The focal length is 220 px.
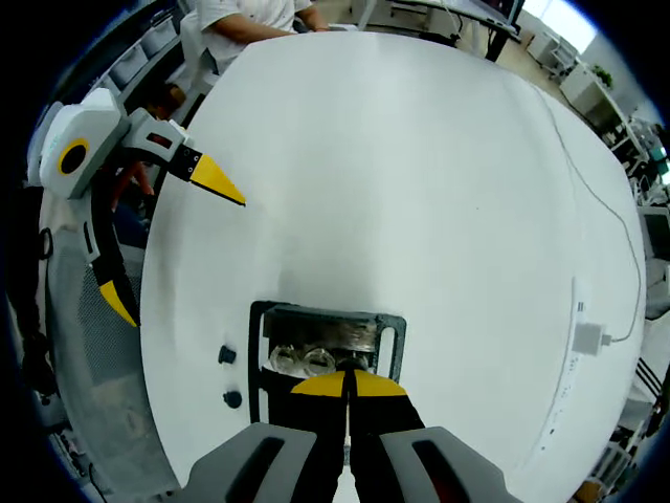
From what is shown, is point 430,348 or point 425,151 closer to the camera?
point 430,348

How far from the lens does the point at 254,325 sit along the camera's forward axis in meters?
0.18

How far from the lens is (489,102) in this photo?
217 mm

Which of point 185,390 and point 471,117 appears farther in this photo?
point 471,117

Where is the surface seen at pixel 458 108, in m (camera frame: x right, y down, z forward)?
(0.150, -0.211, 0.214)

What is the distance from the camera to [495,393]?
17.1cm

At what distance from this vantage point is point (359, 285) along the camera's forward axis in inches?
7.48

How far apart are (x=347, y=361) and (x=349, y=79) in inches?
12.91

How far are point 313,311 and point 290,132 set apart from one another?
196 millimetres

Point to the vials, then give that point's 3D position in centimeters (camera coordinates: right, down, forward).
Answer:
[302,359], at (-2.9, 6.2, 13.6)

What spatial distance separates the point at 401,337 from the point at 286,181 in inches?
7.14

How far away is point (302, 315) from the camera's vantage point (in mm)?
147

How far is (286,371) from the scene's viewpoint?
136mm

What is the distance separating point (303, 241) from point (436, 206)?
0.427 feet

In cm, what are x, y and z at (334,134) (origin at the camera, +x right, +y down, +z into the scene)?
(-1.2, -14.2, 21.1)

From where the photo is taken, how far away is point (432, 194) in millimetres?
199

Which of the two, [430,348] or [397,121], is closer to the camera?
[430,348]

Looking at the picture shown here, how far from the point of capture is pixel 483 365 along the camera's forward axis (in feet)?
0.58
